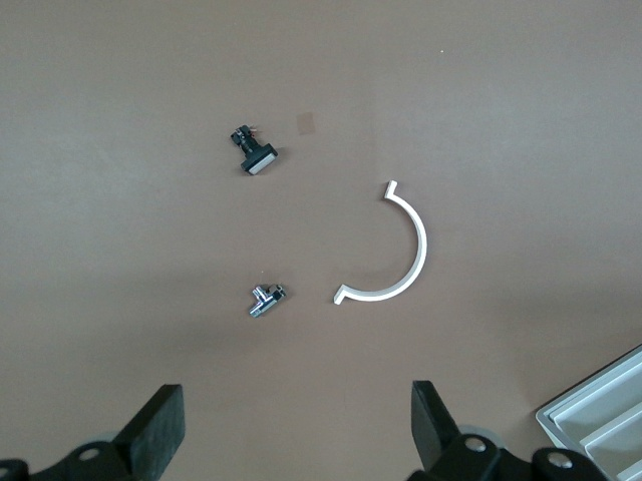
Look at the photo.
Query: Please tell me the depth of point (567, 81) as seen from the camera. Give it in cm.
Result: That's 54.1 centimeters.
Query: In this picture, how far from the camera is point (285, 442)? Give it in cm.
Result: About 61.4 centimeters.
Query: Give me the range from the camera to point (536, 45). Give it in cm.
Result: The camera is 53.6 centimeters from point (536, 45).
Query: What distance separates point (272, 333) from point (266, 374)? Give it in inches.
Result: Around 2.6 inches, point to point.
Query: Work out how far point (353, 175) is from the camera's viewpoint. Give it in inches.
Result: That's 22.0 inches.
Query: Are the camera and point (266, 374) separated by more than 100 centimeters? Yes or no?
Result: no
